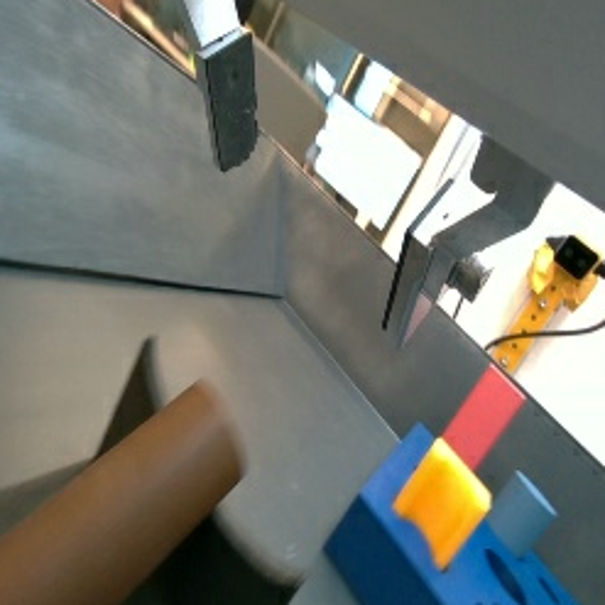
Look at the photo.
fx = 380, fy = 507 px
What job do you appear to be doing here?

Possibly putting shaped pieces into a block

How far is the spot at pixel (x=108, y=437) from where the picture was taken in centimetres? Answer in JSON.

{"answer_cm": 21.2}

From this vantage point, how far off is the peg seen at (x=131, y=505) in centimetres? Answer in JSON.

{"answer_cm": 13.6}

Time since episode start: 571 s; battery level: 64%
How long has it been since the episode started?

571 s

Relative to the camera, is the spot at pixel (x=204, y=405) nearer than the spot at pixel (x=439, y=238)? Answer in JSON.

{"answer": false}

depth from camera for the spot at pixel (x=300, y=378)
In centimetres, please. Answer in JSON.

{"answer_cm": 48.3}

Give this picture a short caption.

Gripper above colourful blocks in a grey bin

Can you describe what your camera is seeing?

Two dark gripper fingers reach over a grey, metal-looking bin that holds a brown cylinder and a blue block with colourful pieces on it.

